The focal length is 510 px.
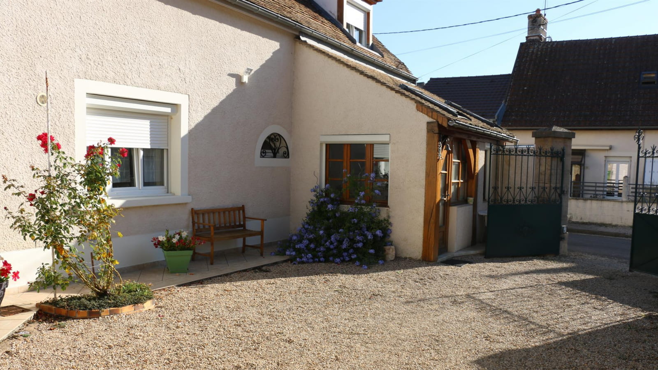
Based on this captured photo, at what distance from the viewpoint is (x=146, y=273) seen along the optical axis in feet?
25.0

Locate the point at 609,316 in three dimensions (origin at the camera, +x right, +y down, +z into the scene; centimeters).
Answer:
(347, 163, 625)

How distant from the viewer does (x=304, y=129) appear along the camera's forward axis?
10.5m

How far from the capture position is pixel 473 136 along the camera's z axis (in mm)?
10523

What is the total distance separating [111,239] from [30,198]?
1.94 meters

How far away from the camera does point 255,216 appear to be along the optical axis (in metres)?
9.90

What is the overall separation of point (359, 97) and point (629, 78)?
14418 millimetres

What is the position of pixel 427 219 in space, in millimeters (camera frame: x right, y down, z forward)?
(1773, 623, 9055)

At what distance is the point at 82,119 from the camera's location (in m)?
6.85

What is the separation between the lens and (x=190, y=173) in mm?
8477

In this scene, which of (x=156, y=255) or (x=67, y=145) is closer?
(x=67, y=145)

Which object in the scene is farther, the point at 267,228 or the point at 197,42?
the point at 267,228

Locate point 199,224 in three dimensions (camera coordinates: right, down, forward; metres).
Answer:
(-2.21, 0.68, 8.61)

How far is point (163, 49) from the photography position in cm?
789

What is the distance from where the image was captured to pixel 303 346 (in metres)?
4.95

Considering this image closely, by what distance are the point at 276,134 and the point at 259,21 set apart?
7.20 feet

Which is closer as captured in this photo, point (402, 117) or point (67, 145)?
point (67, 145)

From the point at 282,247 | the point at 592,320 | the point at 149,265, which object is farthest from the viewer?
the point at 282,247

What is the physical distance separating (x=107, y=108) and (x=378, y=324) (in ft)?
16.0

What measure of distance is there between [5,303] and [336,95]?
6.54 meters

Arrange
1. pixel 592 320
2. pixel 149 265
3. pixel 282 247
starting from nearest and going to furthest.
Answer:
1. pixel 592 320
2. pixel 149 265
3. pixel 282 247

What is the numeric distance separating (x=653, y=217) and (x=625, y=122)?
11.2m

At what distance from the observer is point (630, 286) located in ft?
26.1
